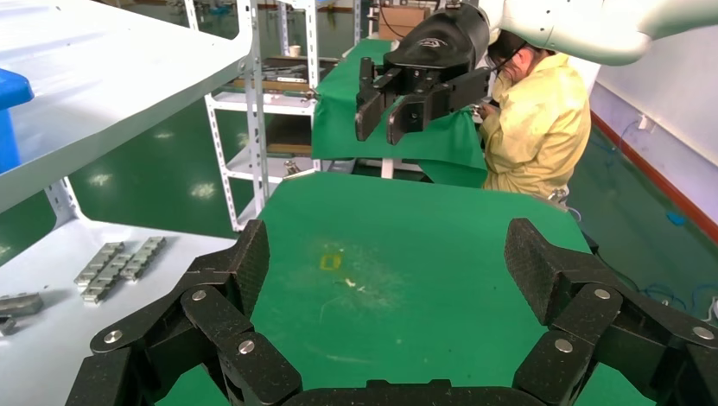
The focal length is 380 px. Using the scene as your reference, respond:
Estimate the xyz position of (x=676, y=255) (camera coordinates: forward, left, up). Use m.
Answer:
(2.091, -1.789, -0.295)

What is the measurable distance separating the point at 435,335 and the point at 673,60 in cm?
334.5

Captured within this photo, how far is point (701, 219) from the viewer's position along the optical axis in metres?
2.324

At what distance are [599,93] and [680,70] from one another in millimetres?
934

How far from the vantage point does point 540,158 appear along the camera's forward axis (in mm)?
1346

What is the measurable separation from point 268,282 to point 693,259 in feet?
8.216

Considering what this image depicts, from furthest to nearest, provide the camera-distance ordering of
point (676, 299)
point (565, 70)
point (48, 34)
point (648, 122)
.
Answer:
point (648, 122), point (676, 299), point (565, 70), point (48, 34)

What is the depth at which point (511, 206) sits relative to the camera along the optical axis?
754 mm

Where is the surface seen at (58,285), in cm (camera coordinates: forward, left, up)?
(63.0, 51.0, -14.0)

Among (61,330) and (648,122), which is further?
(648,122)

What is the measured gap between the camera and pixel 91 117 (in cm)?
34.6

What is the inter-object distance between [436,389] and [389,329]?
0.439m

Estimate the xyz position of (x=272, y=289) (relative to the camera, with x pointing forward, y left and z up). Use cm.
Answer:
(53.4, 12.3, -12.4)

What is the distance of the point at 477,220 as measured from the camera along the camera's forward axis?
70.5 centimetres

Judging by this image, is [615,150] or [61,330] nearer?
[61,330]

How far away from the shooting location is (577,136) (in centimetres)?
131.3

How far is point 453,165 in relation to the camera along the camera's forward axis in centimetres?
137.7

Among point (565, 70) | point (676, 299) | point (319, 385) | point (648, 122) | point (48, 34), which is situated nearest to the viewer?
point (319, 385)

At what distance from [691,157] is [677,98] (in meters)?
0.471

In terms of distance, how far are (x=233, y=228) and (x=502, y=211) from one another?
1.458m

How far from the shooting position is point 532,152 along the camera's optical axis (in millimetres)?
1332

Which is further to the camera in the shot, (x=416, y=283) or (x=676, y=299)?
(x=676, y=299)

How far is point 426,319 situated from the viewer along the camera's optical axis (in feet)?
1.669
